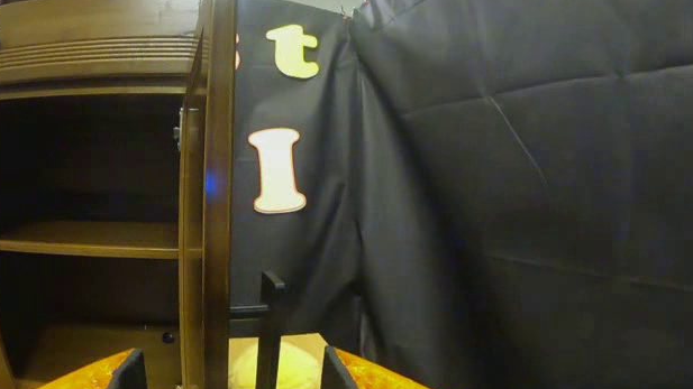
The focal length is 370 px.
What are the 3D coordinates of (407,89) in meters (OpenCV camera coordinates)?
(0.189, -0.336, 1.019)

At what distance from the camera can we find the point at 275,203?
1.107 m

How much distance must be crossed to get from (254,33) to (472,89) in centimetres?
77.8

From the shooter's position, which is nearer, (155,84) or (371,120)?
(155,84)

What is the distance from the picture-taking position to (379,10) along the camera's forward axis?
1.146 metres

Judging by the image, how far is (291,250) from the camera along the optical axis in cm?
112.1

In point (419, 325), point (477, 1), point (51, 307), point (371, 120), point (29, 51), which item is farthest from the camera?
point (371, 120)

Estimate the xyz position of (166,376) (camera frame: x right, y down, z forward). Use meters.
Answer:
(-0.287, 0.355, 0.507)

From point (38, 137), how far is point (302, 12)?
1.087m

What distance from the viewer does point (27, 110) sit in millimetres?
366

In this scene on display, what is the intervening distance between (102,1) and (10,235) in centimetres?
36.6

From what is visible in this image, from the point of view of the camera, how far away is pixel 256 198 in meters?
1.084

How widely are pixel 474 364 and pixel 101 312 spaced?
917 millimetres

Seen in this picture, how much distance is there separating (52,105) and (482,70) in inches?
33.22

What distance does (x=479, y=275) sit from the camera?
32.20 inches

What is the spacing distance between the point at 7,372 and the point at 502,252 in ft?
3.076

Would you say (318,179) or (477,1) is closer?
(477,1)

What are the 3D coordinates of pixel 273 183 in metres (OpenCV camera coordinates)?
(-0.217, -0.041, 1.108)

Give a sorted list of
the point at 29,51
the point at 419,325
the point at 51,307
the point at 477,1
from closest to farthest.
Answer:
the point at 29,51, the point at 51,307, the point at 477,1, the point at 419,325

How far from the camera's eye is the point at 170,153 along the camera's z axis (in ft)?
2.181

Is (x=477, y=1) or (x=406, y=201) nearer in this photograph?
(x=477, y=1)

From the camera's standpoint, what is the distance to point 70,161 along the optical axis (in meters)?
0.576

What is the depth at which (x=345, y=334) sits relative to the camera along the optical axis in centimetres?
113.7
